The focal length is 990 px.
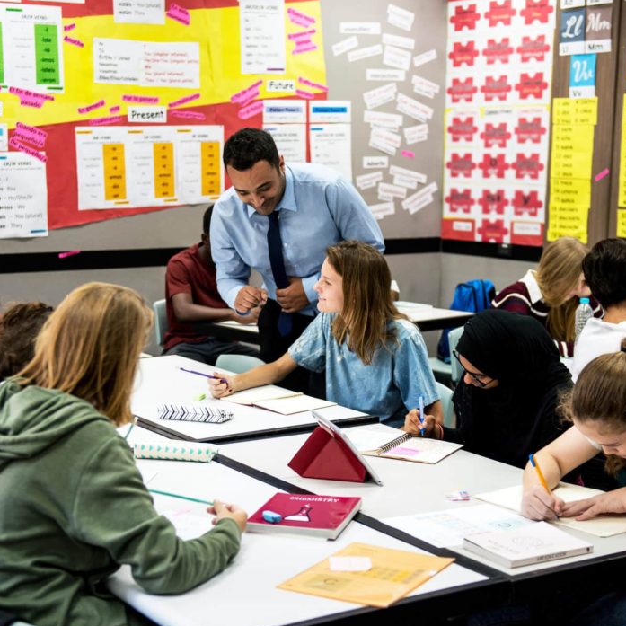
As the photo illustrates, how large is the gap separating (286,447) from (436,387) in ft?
2.30

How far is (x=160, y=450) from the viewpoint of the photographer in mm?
2566

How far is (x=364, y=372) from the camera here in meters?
3.22

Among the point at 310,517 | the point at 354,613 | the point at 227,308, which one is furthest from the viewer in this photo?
the point at 227,308

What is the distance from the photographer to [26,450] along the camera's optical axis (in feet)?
5.34

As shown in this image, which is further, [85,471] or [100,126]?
[100,126]

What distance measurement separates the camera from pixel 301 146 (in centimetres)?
579

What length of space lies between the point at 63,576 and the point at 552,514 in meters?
1.03

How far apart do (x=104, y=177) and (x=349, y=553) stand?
145 inches

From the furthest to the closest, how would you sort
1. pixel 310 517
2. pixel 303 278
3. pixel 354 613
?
pixel 303 278 → pixel 310 517 → pixel 354 613

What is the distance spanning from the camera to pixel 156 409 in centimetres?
310

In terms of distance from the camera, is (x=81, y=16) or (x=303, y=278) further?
(x=81, y=16)

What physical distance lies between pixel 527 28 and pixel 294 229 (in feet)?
8.51

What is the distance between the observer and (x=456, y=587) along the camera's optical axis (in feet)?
5.72

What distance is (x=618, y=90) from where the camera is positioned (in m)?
5.14

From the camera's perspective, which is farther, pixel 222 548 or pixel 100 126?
pixel 100 126

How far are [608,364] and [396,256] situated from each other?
4202 millimetres

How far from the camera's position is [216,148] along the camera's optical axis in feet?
18.0

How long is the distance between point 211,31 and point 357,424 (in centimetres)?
314

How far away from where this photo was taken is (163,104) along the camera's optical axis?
533cm

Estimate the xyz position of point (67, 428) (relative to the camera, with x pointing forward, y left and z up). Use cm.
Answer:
(165, 41, -19)

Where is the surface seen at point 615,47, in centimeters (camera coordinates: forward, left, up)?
(512, -156, 137)

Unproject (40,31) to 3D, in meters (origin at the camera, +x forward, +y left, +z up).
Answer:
(4.93, 1.35, 1.39)
